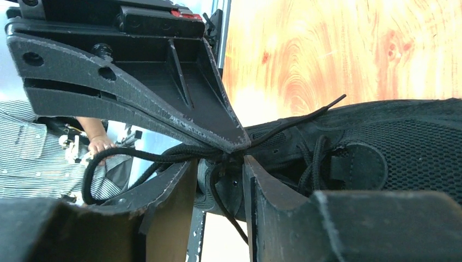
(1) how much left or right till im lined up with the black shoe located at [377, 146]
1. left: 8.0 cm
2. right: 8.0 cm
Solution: 2.
